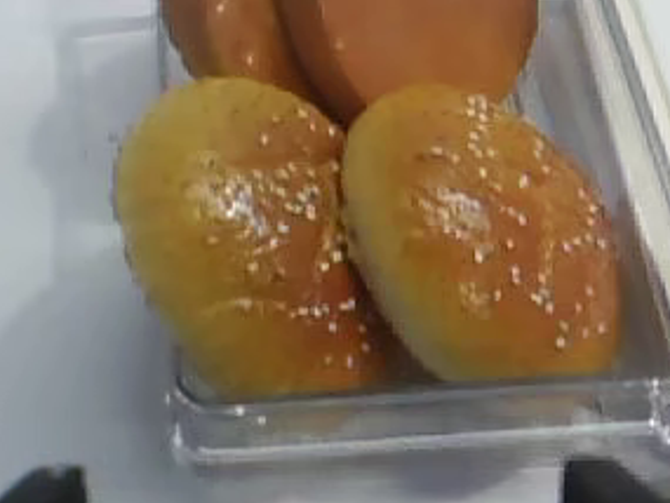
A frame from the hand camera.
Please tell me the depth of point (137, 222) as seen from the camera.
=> About 26.5 cm.
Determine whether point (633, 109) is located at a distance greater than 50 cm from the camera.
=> No.
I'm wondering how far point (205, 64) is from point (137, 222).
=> About 7.0 cm.
